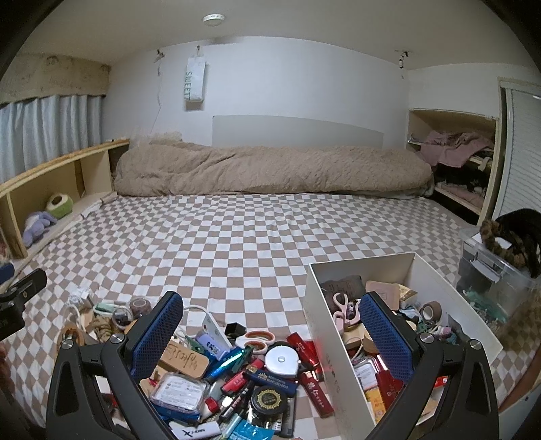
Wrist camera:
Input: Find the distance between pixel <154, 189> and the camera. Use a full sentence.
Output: The range from the camera to pixel <154, 189> is 92.3 centimetres.
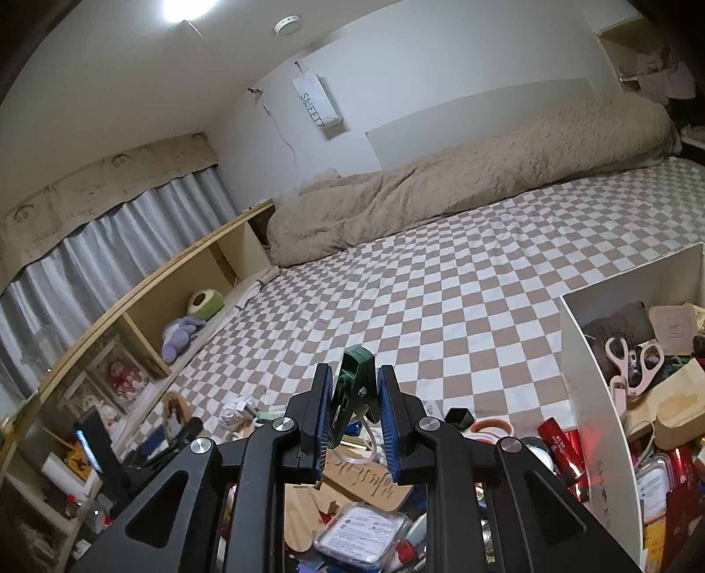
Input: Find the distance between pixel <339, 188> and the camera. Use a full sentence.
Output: The range from the camera to pixel <339, 188> is 104.0 centimetres.
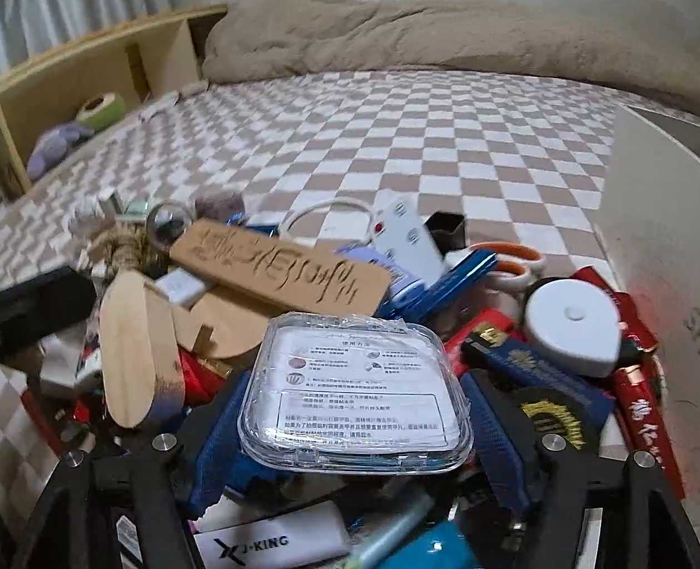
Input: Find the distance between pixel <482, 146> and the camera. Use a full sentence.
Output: The range from the camera to pixel <482, 146> is 36.8 centimetres.
